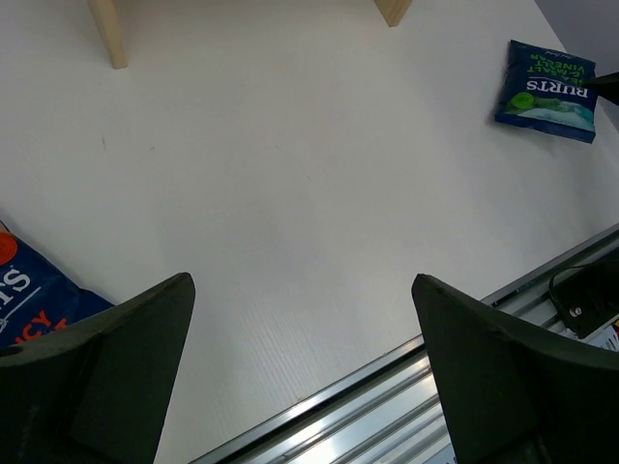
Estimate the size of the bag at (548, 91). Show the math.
Real span: about 13.1 cm
Edges: (505, 81), (596, 102)
Span in the image = sqrt((596 - 505)^2 + (102 - 81)^2) = 93 px
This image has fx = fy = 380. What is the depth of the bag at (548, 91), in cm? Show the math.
Distance = focal length * real span / span in the image = 380 * 13.1 / 93 = 53.5 cm
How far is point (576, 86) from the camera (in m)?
0.556
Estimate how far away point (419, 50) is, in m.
0.558
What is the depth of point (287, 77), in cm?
47.4
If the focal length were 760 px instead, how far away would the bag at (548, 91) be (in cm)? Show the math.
Distance = focal length * real span / span in the image = 760 * 13.1 / 93 = 107.1 cm
